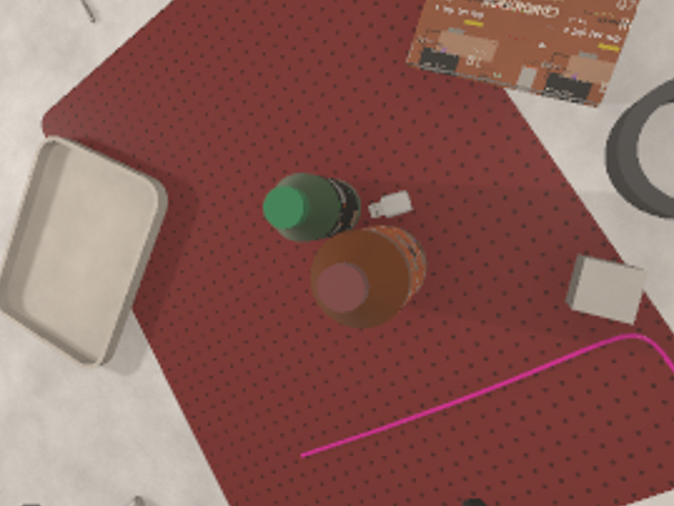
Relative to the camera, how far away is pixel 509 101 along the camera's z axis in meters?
0.485

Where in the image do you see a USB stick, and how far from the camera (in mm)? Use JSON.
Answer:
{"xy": [392, 206], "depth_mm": 504}

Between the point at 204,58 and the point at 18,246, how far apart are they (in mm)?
313

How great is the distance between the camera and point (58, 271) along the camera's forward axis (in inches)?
23.81

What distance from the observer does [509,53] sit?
18.28 inches

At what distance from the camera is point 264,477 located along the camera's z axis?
56.2cm

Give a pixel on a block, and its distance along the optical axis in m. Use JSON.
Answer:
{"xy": [605, 289], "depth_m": 0.444}

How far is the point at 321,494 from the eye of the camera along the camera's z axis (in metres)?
0.549

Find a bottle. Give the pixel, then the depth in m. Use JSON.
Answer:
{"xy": [311, 206], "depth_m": 0.409}

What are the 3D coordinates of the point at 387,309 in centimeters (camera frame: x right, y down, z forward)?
(3.1, 3.7, 39.2)

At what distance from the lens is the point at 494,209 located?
494mm

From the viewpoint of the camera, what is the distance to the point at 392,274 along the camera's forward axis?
0.386 m

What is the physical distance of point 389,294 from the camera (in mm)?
386

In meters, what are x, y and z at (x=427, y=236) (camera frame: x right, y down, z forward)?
(0.075, -0.015, 0.509)
